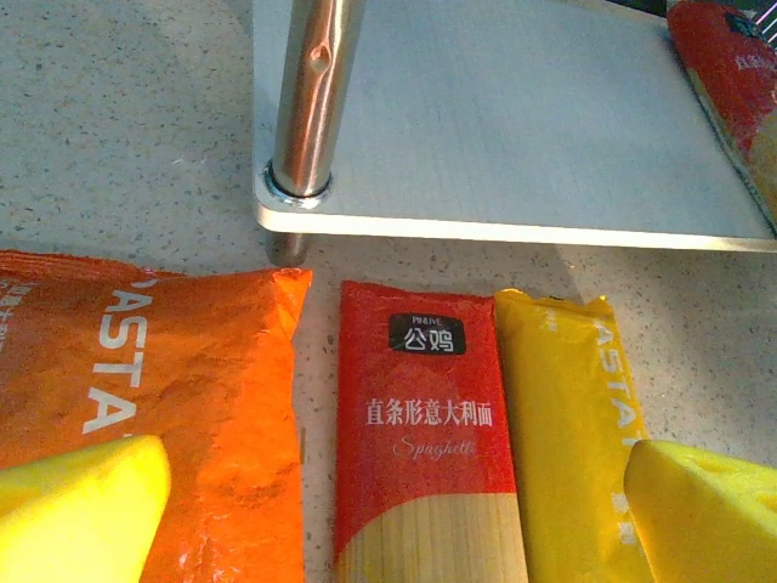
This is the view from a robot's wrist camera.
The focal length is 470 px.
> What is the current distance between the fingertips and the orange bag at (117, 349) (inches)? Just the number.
5.1
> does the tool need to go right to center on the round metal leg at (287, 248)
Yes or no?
No.
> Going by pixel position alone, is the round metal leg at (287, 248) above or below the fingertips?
Above.
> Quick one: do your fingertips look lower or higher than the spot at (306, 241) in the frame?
Lower.
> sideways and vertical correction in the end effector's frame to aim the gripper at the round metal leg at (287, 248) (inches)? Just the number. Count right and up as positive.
(-2.3, -0.8)
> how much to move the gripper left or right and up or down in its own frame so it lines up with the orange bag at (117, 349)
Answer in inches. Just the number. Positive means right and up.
(-4.0, -1.0)
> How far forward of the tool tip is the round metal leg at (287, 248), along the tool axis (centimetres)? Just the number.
16.5
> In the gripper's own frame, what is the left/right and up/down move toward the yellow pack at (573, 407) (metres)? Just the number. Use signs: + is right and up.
(+0.091, -0.090)
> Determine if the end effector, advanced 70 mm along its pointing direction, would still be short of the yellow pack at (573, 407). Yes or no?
Yes.
